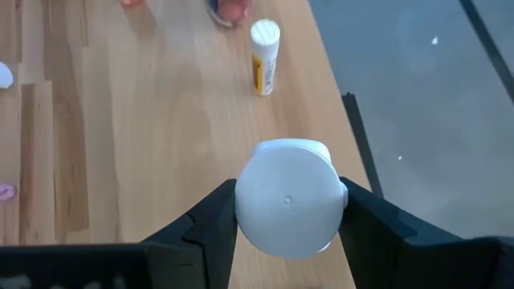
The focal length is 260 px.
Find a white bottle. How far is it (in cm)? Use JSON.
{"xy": [265, 32], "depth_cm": 15.5}
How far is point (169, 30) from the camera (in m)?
0.242
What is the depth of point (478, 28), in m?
1.438
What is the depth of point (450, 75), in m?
1.358
